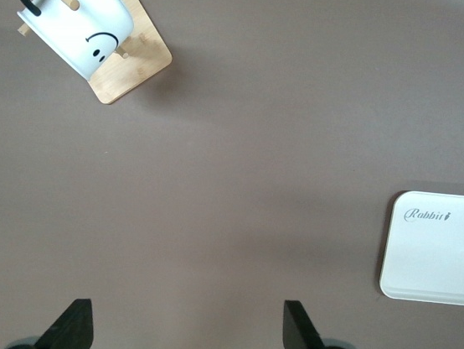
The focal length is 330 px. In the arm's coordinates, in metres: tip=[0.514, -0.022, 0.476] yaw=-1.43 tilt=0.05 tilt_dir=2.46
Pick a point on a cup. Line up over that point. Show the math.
Cup: pixel (81, 28)
Going straight down, the gripper lands at: (213, 195)
Offset right in the image ≈ -0.123 m
Offset up in the image ≈ 0.213 m
Image right, in the arm's axes = (cos(yaw), sin(yaw)) = (cos(-1.43), sin(-1.43)) = (0.140, -0.990)
Image up, in the arm's axes = (-sin(yaw), cos(yaw)) = (0.990, 0.140)
Move = offset right * image right + offset up * image up = -0.123 * (0.140, -0.990) + 0.213 * (0.990, 0.140) = (0.194, 0.152) m
Goal = tip + move = (0.514, -0.022) + (0.194, 0.152) = (0.708, 0.130) m
Distance to move = sqrt(0.194^2 + 0.152^2) = 0.246 m
Lined up before moving (within 0.02 m)? 0.246 >= 0.02, so no
